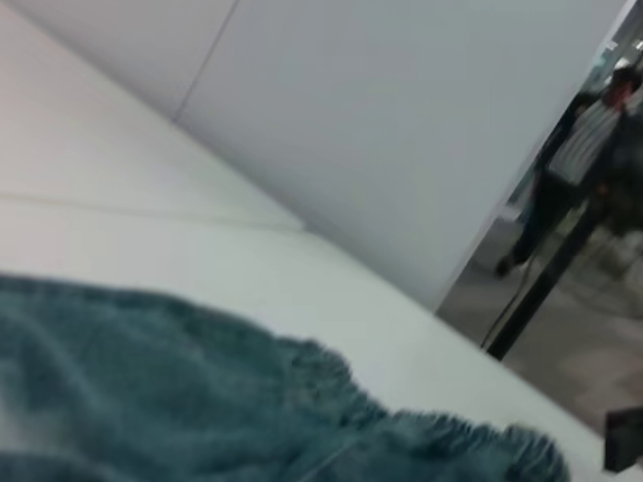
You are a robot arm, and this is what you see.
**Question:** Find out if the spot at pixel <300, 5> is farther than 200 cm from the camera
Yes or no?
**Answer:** No.

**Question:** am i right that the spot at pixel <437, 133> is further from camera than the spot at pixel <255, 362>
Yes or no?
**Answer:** Yes.

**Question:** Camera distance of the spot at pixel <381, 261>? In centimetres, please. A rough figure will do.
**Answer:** The spot at pixel <381, 261> lies at roughly 101 cm from the camera.

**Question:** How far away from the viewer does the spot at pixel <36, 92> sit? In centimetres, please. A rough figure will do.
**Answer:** In camera coordinates, the spot at pixel <36, 92> has a depth of 90 cm.

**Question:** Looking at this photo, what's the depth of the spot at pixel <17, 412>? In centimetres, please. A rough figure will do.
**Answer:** Relative to the camera, the spot at pixel <17, 412> sits at a depth of 39 cm.

